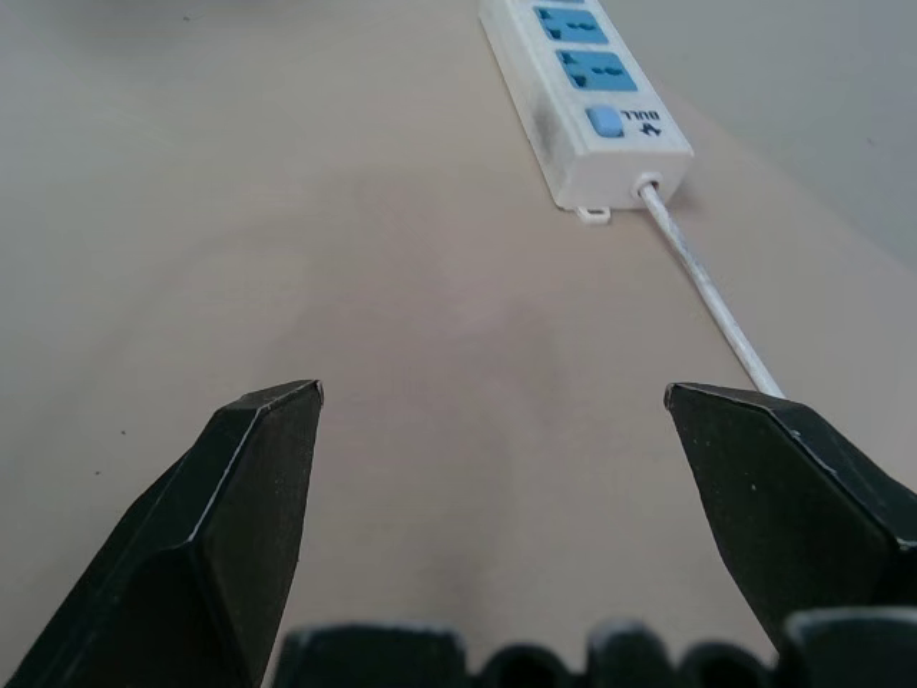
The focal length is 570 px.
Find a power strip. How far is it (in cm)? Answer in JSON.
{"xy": [603, 135], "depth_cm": 24.1}
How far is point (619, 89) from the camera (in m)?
0.26
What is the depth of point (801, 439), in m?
0.07
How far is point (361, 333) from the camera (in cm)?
21.3
